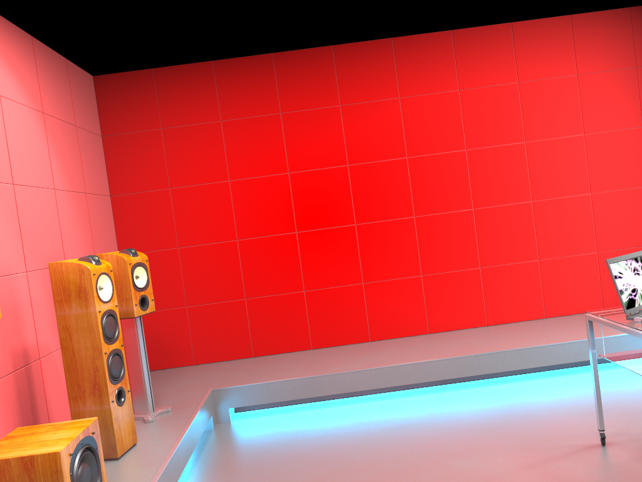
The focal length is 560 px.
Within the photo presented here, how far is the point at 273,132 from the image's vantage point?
463cm

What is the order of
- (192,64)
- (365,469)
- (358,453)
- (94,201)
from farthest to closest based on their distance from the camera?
1. (192,64)
2. (94,201)
3. (358,453)
4. (365,469)

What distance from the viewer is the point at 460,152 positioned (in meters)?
4.66

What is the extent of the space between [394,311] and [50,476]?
3115mm

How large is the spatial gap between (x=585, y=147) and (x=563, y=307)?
4.48 feet

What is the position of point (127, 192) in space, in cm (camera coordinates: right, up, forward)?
(-161, 40, 463)

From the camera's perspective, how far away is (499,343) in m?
4.11

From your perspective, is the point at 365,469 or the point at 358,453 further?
the point at 358,453

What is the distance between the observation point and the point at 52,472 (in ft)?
6.73

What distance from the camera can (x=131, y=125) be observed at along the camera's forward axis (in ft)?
15.1

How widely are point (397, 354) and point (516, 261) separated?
4.51 ft

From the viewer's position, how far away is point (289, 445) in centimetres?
336

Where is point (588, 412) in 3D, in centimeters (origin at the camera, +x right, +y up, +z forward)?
(158, -101, 328)

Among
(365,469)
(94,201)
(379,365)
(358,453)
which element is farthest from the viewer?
(94,201)

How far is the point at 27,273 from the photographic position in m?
3.16

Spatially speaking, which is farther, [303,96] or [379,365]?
[303,96]

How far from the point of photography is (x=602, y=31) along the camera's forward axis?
15.2 ft

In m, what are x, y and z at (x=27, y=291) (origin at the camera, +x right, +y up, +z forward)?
(-1.65, -0.28, 3.14)

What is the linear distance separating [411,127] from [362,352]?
6.21 ft

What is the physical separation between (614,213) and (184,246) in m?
3.63

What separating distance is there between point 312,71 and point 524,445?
321 centimetres

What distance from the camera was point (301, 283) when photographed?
4679 mm

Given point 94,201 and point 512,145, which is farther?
point 512,145
